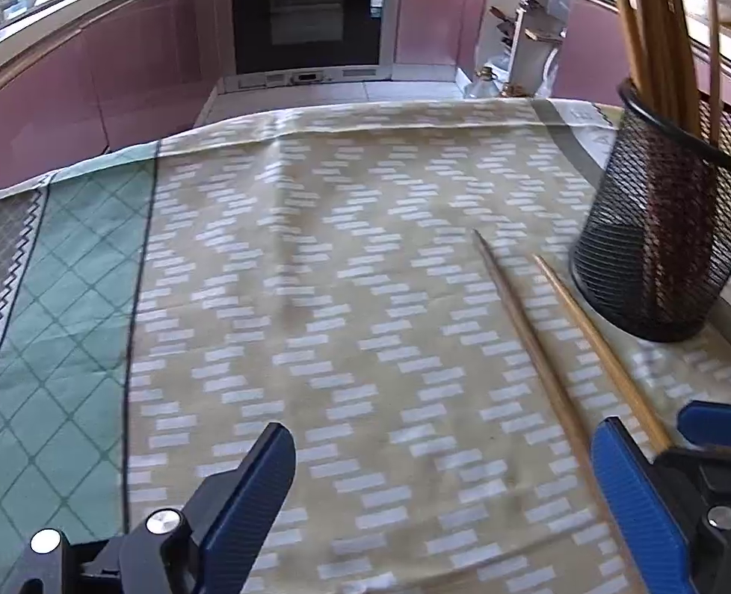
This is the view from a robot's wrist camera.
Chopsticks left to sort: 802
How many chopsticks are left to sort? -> 802 chopsticks
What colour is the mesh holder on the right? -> The mesh holder is black.
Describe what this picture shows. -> A gripper is held over a table with a patterned cloth, where two wooden sticks lie beside a mesh holder with more sticks, and a kitchen is visible behind.
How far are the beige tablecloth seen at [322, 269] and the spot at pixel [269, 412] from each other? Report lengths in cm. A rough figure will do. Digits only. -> 8
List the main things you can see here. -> Patterned tablecloth, chopsticks, mesh holder, gripper fingers, cabinets, oven
